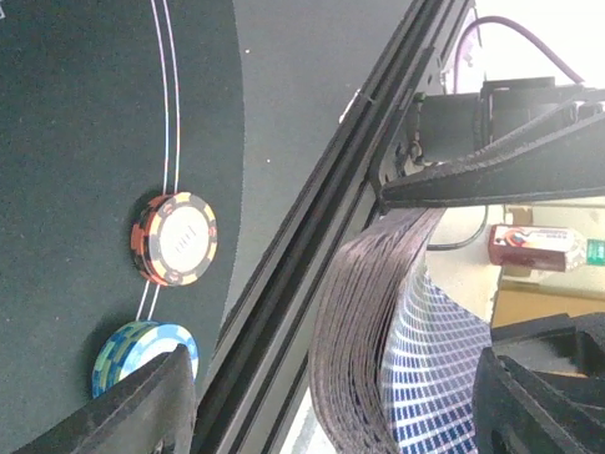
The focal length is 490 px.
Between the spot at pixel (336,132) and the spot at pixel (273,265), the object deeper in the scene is the spot at pixel (336,132).
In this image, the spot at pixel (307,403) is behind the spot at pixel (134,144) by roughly 13 centimeters.
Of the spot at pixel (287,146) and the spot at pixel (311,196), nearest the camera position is the spot at pixel (287,146).
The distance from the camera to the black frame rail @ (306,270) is 32 centimeters.
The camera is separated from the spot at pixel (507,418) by 8 centimeters.
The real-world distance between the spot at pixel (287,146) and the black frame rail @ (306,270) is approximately 8 centimeters.
